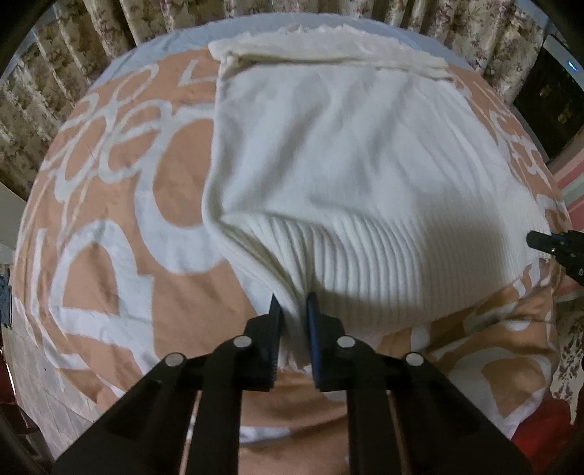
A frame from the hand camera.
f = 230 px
Along the camera's viewing axis, point [403, 65] is 10 inches out.
From the lens, point [333, 313] is about 5 inches away.
Point [128, 114] is at a depth of 9 inches.
Out of point [316, 289] and point [134, 249], the one further from the camera is point [134, 249].
Between point [470, 170] and point [396, 86], the greater distance from the camera belongs to point [396, 86].
The estimated distance from point [396, 86] to point [403, 65] is 4 inches.
Point [128, 114] and point [470, 170] sit about 17 inches from each other.
The Euclidean distance from point [333, 313] to point [134, 249] measures 6 inches.
